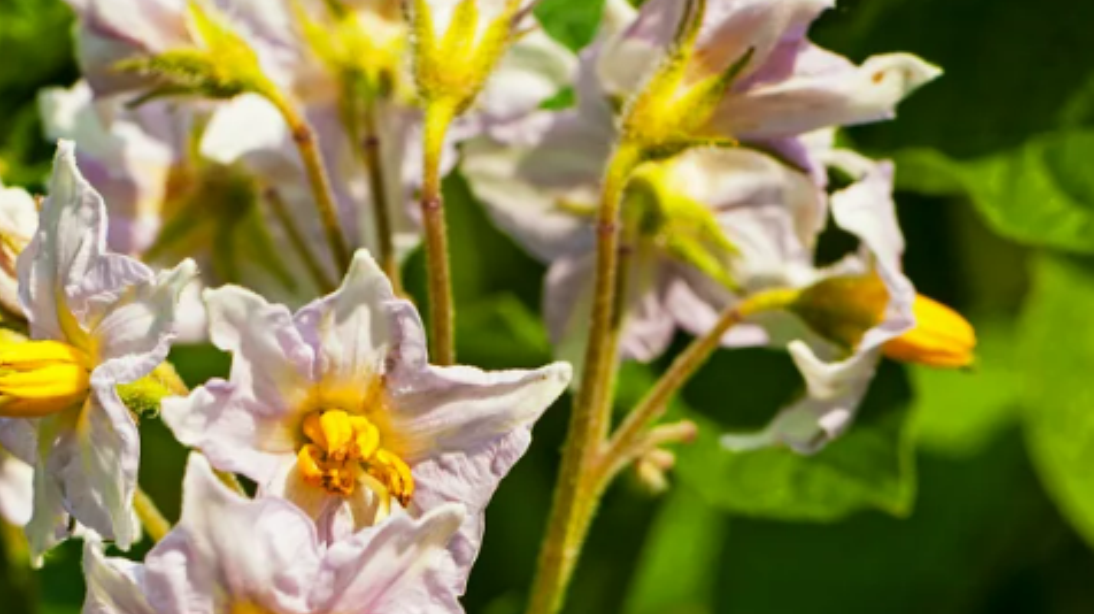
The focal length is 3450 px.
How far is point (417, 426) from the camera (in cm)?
21.9
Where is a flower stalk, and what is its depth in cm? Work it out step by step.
Position in the image: (437, 235)
Edges: (433, 102), (442, 364)
Apparent size = sqrt((442 - 433)^2 + (364 - 102)^2) = 262 px
Actual size ≈ 1.7 cm
Depth = focal length * actual size / apparent size = 3450 * 1.7 / 262 = 22.4 cm
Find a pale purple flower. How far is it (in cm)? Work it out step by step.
Position in the image: (83, 362)
Edges: (65, 536), (70, 146)
Apparent size = sqrt((70 - 65)^2 + (536 - 146)^2) = 390 px
Actual size ≈ 2.5 cm
Depth = focal length * actual size / apparent size = 3450 * 2.5 / 390 = 22.1 cm
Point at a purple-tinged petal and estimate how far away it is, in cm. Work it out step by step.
Position in the image: (823, 97)
Edges: (713, 125), (938, 72)
Apparent size = sqrt((938 - 713)^2 + (125 - 72)^2) = 231 px
Actual size ≈ 1.6 cm
Depth = focal length * actual size / apparent size = 3450 * 1.6 / 231 = 23.9 cm
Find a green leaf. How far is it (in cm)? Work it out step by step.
Position in the image: (791, 472)
Edges: (681, 449), (913, 465)
Apparent size = sqrt((913 - 681)^2 + (465 - 449)^2) = 233 px
Actual size ≈ 1.7 cm
Depth = focal length * actual size / apparent size = 3450 * 1.7 / 233 = 25.2 cm
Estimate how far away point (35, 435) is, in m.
0.223
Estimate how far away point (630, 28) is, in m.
0.240
